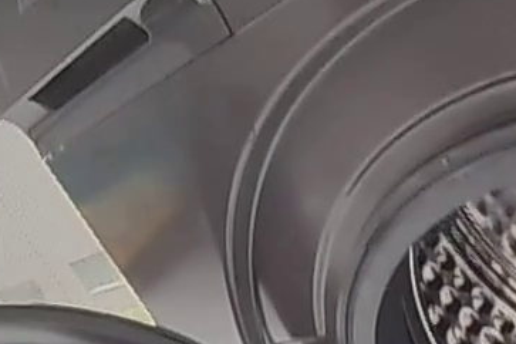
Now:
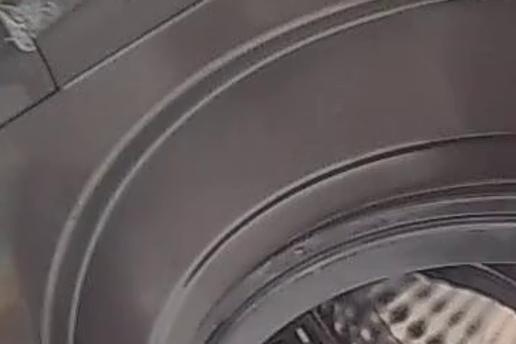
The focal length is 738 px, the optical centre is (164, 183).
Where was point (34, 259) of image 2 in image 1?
[215, 175]
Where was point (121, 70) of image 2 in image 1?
[287, 15]
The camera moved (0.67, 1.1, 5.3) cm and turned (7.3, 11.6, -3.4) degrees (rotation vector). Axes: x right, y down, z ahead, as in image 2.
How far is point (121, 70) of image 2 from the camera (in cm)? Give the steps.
Match in image 1: (287, 15)
Lens distortion: small
Without the rotation = (287, 15) rotated by (-7.3, -11.6, 3.4) degrees = (142, 116)
Disparity in y = 116 − 70 = 46 px
Pixels from centre = 116 − 183 = -67 px
Depth = (focal length × move down − pixels from centre × move ahead) / disparity = (738 × 1.1 − (-67) × 5.3) / 46 = (811.8 − (-355.1)) / 46 = 1166.9 / 46 = 25.4 cm
